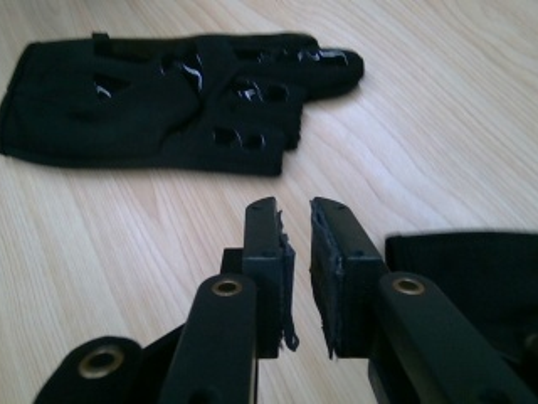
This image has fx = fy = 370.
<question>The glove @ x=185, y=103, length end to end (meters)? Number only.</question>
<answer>0.183</answer>
